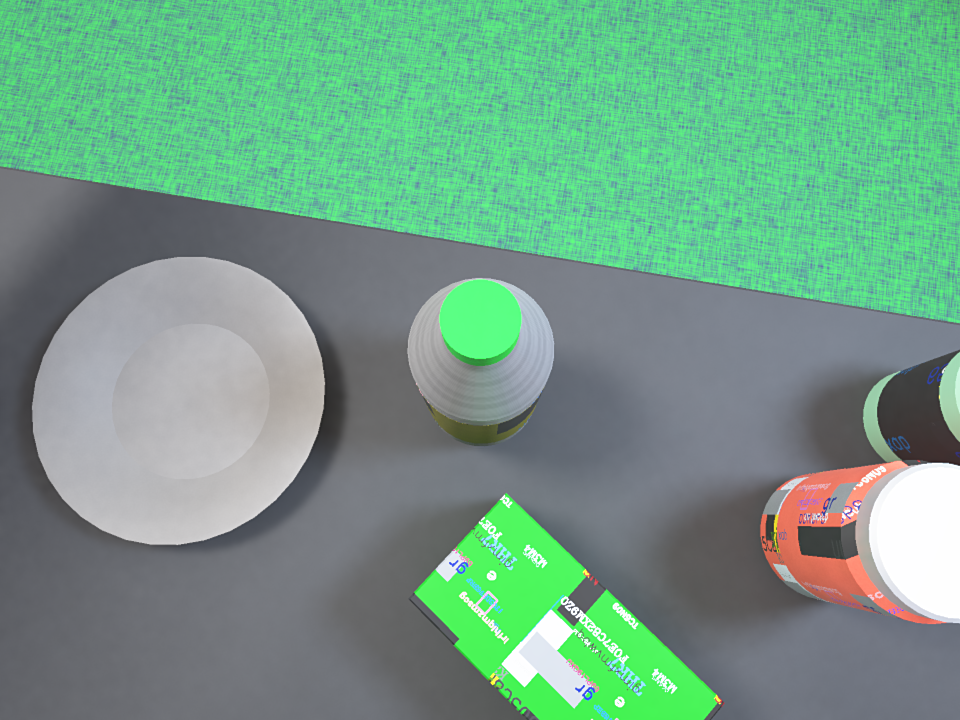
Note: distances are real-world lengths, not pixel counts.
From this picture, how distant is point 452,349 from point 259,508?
0.176 m

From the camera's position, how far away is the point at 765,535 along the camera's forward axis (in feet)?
1.273

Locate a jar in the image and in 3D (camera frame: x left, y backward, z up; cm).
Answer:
(871,538), at (-15.3, -28.8, -7.0)

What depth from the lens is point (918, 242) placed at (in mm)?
1235

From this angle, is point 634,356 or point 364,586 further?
point 634,356

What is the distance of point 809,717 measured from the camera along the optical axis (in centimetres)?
38.1

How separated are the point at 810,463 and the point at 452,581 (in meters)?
0.217

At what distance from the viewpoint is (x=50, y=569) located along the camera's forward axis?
0.399 meters

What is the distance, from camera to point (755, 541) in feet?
1.313

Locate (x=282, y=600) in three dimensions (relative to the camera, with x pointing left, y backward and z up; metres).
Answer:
(0.106, -0.395, -0.129)

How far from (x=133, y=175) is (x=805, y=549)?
1258 mm

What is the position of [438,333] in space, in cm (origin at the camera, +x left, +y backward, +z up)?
(1.6, -29.1, 1.0)

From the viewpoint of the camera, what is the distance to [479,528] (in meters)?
0.330

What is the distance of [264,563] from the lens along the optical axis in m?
0.399

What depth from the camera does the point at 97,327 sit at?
0.412 metres

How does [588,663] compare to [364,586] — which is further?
[364,586]

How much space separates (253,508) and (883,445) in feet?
1.115

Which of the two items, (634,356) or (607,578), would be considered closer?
(607,578)

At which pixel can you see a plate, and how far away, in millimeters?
(178, 400), 414 millimeters
